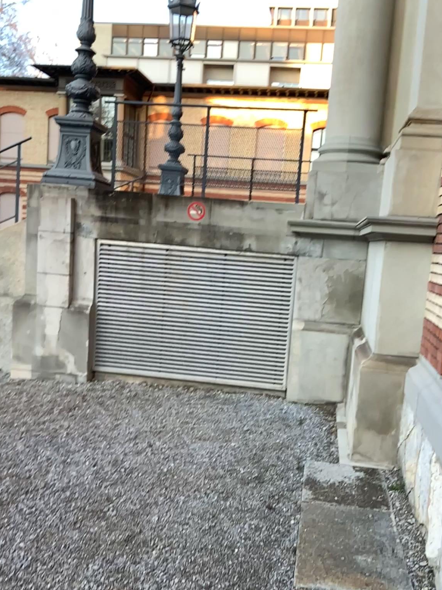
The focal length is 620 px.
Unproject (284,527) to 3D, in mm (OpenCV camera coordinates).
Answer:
(380, 1398, 3652)

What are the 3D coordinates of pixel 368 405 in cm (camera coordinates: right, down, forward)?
(115, 87, 476)

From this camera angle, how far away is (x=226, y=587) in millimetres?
2966

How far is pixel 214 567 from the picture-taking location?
10.3ft

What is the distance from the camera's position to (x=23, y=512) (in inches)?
144

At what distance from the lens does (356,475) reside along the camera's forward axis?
4.49m

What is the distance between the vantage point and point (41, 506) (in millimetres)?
3748

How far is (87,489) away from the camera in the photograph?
159 inches

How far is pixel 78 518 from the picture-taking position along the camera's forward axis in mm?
3618

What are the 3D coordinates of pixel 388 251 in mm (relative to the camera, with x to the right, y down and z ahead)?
(1335, -340, 4892)

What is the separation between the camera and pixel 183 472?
4462 millimetres

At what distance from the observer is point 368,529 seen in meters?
3.59
